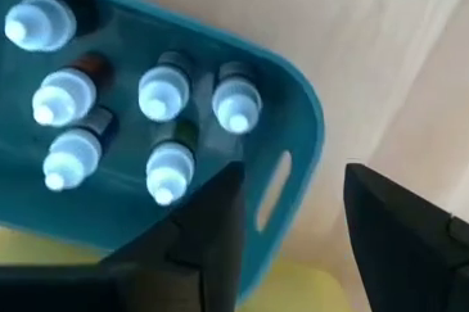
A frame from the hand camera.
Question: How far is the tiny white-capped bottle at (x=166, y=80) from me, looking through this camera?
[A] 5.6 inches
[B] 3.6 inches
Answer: [A] 5.6 inches

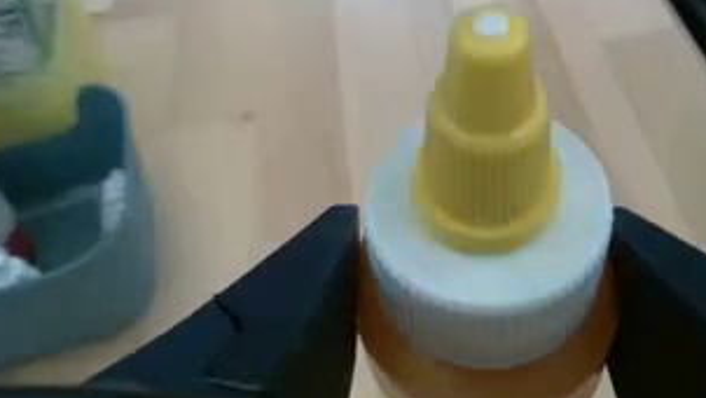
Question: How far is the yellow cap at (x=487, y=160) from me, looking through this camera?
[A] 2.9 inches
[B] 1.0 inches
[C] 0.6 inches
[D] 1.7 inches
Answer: [A] 2.9 inches

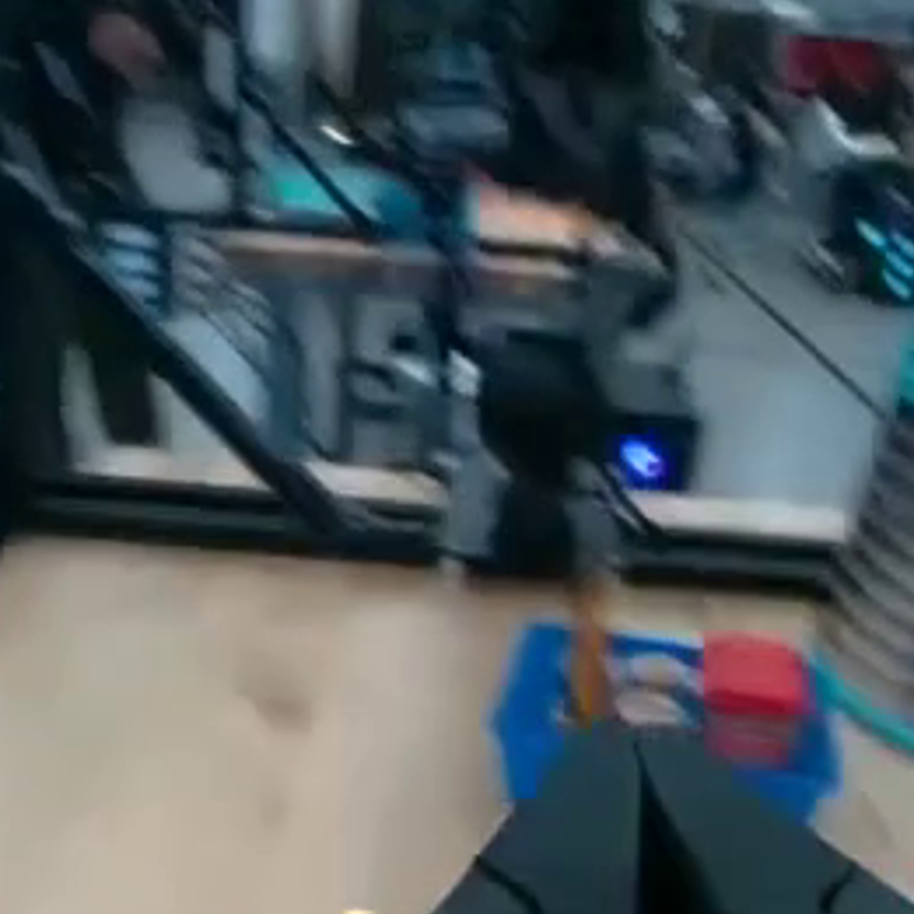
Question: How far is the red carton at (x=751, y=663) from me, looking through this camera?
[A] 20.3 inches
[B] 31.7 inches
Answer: [A] 20.3 inches

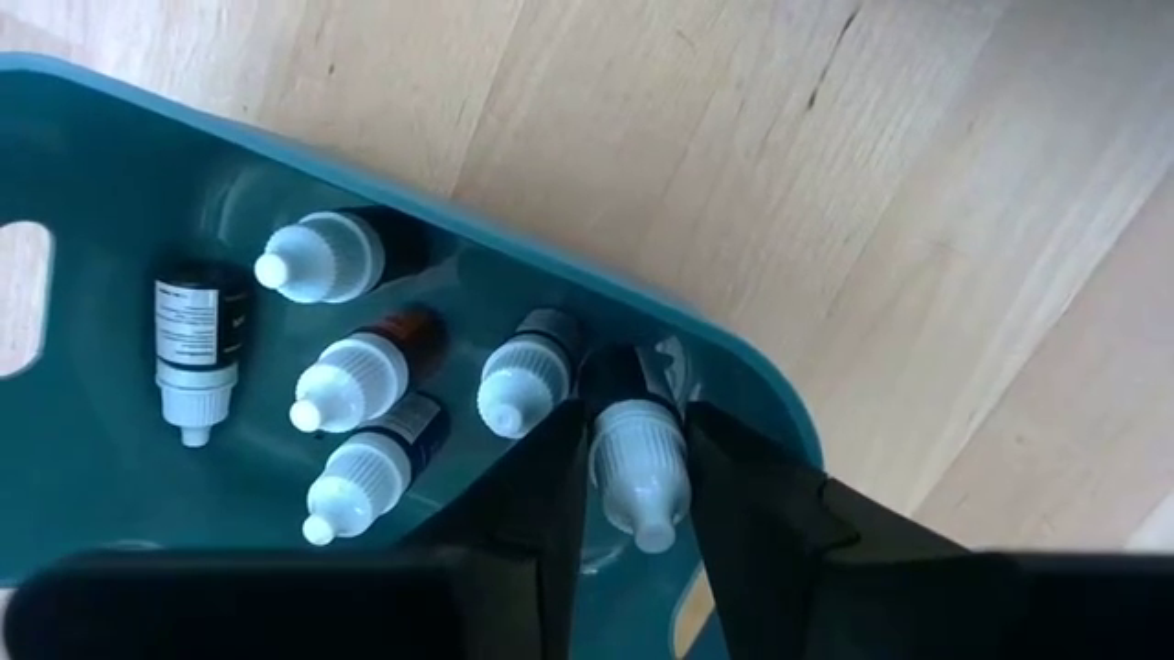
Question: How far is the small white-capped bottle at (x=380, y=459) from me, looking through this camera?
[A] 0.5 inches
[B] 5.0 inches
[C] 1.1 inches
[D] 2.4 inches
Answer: [B] 5.0 inches

